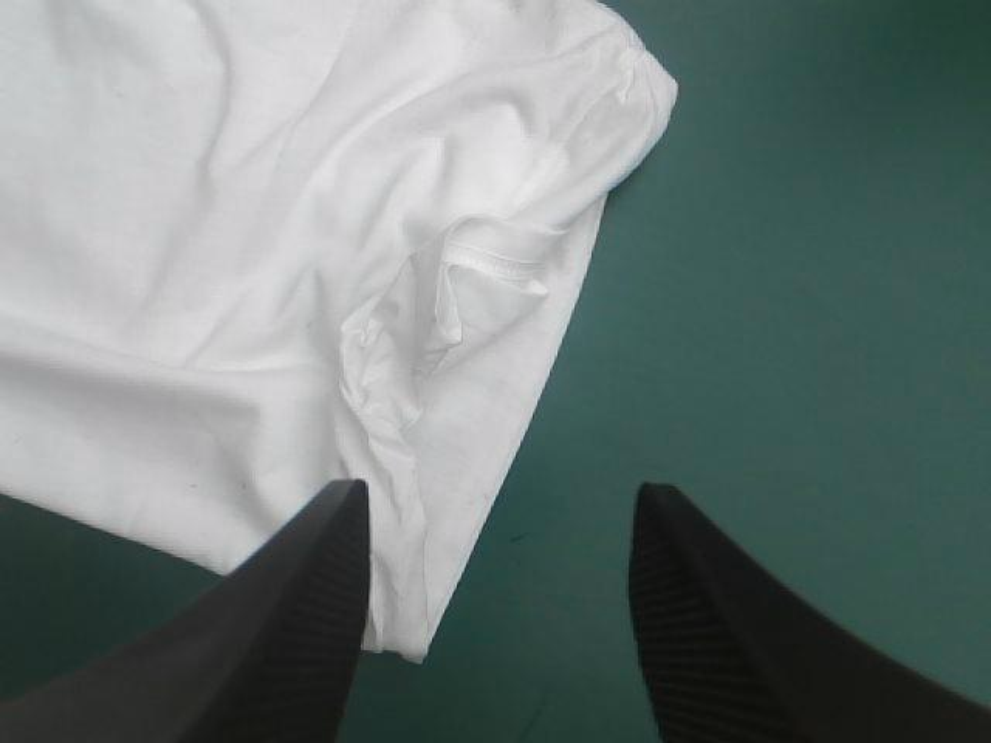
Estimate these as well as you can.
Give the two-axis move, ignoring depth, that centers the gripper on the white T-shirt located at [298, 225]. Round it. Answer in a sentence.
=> The lateral and vertical move bringing the gripper in line with the white T-shirt is 8 centimetres left and 0 centimetres up.
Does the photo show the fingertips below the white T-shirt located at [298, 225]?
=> Yes.
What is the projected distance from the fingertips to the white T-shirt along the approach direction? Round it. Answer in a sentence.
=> For the fingertips to be even with the white T-shirt, the arm must advance 22 centimetres.
